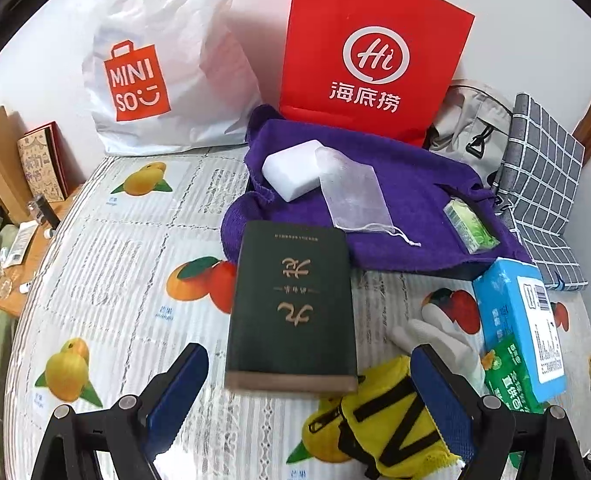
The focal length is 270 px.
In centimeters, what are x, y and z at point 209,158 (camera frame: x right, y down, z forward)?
(-11.4, -11.0, 33.1)

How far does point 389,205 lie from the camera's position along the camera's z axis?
1.025 ft

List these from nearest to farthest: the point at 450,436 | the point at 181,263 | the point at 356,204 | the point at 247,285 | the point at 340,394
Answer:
1. the point at 450,436
2. the point at 340,394
3. the point at 247,285
4. the point at 181,263
5. the point at 356,204

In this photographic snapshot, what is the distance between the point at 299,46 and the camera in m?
0.273

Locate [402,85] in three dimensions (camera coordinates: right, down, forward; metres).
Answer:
(0.139, -0.215, 0.295)

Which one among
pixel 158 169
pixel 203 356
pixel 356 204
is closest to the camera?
pixel 203 356

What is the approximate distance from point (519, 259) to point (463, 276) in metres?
0.083

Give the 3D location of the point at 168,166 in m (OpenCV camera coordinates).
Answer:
(-0.166, -0.100, 0.314)

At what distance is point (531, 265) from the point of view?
218 millimetres

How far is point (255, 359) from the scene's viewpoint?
13.7cm

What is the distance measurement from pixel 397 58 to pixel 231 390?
386mm

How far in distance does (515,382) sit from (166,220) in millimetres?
388

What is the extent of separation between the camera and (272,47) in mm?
314

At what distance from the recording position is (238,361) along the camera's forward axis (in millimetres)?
135

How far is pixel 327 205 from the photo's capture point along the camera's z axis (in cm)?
27.1

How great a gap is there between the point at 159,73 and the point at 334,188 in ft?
0.764

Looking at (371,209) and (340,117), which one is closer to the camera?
(371,209)

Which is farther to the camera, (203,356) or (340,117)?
(340,117)

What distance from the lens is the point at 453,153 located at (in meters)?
0.368

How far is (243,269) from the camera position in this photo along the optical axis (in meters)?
0.172

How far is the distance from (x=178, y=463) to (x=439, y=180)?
47.0 cm

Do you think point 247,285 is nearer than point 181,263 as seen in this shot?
Yes

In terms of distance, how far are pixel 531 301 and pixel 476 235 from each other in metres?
0.106
